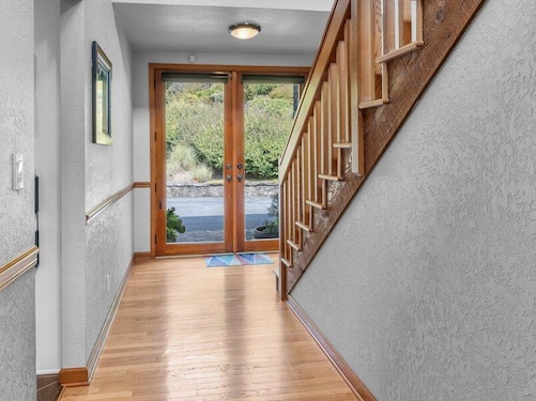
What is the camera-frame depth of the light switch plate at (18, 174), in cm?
144.2
